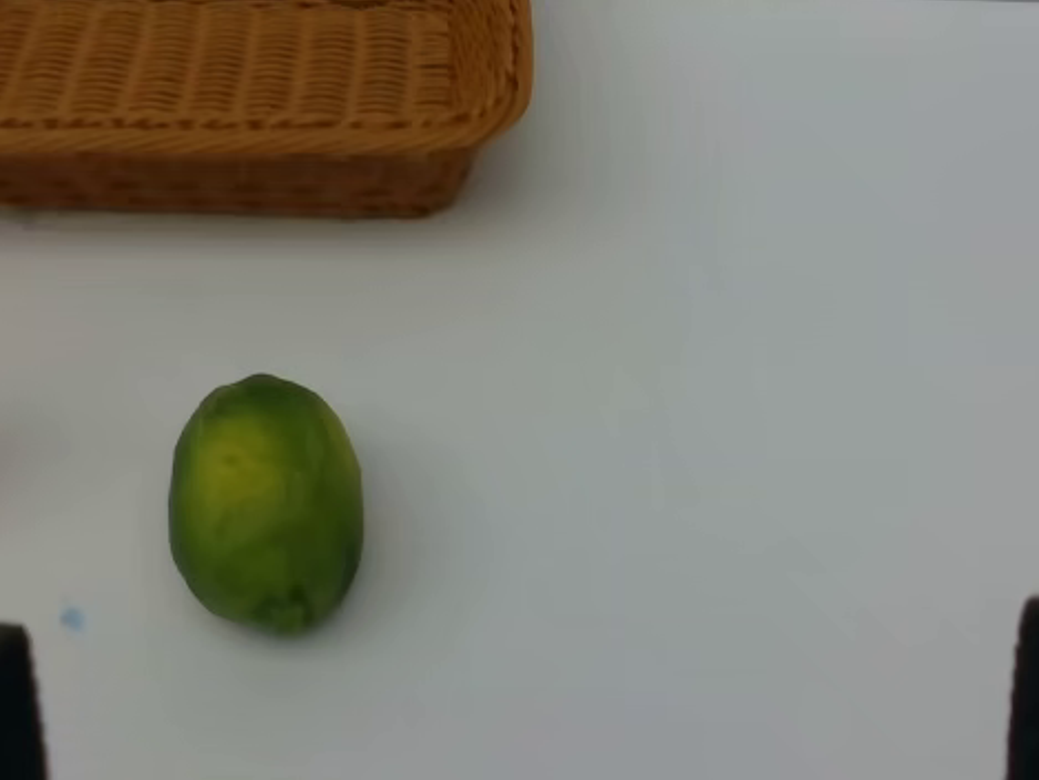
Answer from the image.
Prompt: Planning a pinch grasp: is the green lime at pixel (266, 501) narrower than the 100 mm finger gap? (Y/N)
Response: Y.

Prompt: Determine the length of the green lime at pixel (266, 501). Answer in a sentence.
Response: At full length, the green lime at pixel (266, 501) measures close to 79 mm.

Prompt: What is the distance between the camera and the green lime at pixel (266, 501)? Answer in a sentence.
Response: The z-distance from the camera to the green lime at pixel (266, 501) is 384 mm.

